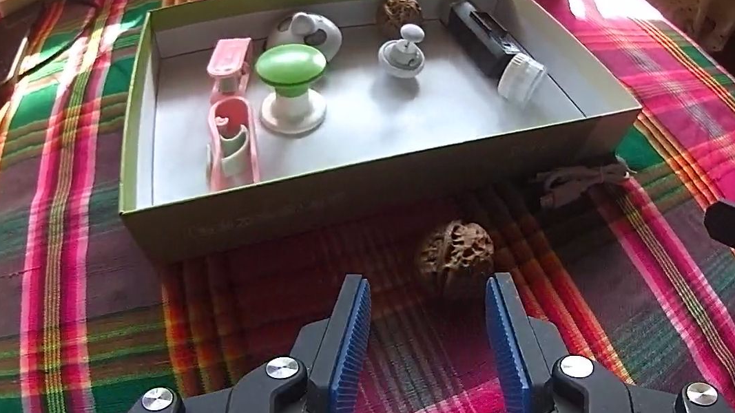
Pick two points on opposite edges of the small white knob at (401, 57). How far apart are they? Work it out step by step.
Actual size ≈ 2.7 cm
Edges: (388, 71), (424, 36)
Size in the image = √((424 − 388)² + (71 − 36)²) = 50 px
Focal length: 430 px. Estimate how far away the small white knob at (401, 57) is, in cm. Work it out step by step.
Depth = focal length × actual size ÷ size in the image = 430 × 2.7 ÷ 50 = 23.2 cm
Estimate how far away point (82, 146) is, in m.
0.17
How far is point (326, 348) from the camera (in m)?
0.09
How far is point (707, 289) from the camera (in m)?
0.18
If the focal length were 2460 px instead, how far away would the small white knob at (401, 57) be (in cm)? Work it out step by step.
Depth = focal length × actual size ÷ size in the image = 2460 × 2.7 ÷ 50 = 132.8 cm
